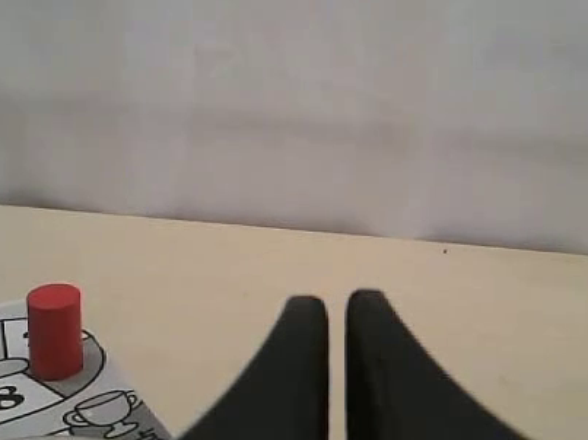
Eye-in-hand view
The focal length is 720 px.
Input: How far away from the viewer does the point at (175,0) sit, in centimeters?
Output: About 65.0 cm from the camera.
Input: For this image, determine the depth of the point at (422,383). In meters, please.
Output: Maybe 0.085 m.
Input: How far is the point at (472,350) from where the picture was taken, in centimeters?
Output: It's about 56.5 cm away.
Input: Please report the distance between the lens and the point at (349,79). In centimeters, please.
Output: 67.3 cm or so.
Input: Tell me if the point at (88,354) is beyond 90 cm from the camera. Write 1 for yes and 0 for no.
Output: 0
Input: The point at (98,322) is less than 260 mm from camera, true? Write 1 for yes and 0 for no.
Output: 0
